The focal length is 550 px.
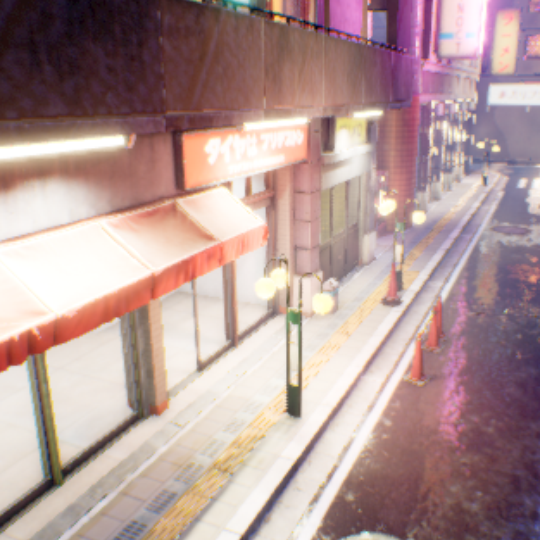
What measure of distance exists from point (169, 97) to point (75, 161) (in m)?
1.28

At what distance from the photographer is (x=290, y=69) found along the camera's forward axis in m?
7.44

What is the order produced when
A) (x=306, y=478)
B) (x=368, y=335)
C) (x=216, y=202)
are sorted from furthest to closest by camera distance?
(x=368, y=335)
(x=216, y=202)
(x=306, y=478)

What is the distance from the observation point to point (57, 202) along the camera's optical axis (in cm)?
566

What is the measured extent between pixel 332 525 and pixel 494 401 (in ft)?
12.5

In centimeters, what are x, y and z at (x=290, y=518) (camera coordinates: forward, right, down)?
(650, 26, 288)

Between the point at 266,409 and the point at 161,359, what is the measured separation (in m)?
1.73

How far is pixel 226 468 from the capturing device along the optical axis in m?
7.08

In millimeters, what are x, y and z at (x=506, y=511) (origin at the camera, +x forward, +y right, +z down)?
(6456, 2810, 2852)

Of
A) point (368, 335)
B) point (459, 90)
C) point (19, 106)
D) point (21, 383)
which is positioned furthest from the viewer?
point (459, 90)

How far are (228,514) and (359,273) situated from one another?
899cm

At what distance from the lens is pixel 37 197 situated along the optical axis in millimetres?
5429

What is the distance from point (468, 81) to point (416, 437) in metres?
24.4

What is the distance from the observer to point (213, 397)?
28.5 feet

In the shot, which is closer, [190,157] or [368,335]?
[190,157]

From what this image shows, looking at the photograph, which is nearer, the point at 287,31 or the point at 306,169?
the point at 287,31

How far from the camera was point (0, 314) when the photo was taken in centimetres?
470

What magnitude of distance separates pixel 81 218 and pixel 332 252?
7877mm

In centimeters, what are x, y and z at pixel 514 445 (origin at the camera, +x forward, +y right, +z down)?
(763, 345, 246)

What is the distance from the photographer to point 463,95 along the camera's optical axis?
86.7 feet

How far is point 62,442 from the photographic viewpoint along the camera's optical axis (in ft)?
25.4

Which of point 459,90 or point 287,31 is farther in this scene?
point 459,90

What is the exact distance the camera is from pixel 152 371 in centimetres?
801
